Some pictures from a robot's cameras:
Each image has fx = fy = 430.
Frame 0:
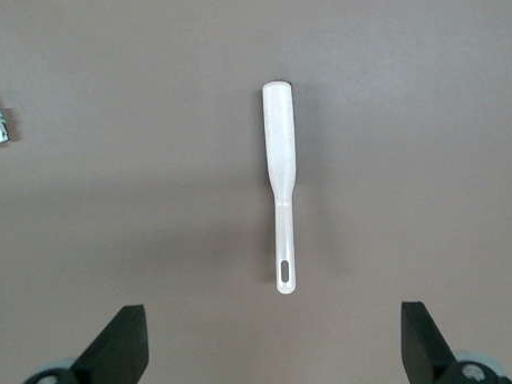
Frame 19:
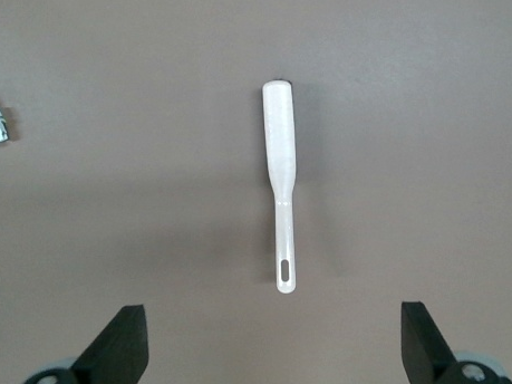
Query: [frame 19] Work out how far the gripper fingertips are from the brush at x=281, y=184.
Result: The brush at x=281, y=184 lies roughly 0.411 m from the fingertips.
